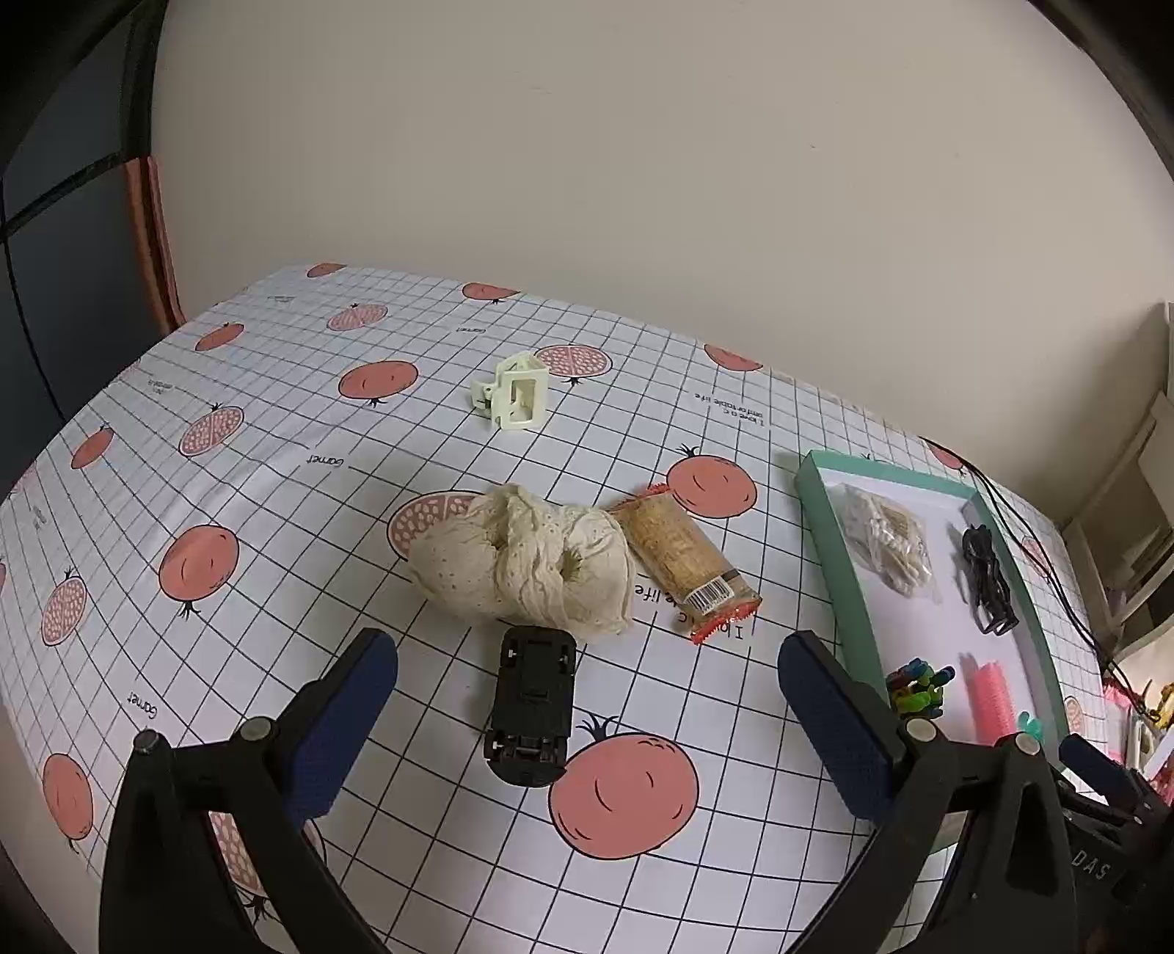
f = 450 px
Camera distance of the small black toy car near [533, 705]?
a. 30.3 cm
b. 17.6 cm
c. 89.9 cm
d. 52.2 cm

b. 17.6 cm

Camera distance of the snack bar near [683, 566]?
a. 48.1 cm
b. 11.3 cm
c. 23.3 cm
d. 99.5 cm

c. 23.3 cm

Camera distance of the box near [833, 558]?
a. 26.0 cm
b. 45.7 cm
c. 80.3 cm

a. 26.0 cm

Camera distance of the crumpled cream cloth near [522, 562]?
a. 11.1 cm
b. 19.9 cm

b. 19.9 cm

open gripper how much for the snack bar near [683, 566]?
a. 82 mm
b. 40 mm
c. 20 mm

b. 40 mm

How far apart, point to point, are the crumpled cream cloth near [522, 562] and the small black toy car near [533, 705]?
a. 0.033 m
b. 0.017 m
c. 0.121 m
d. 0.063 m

d. 0.063 m

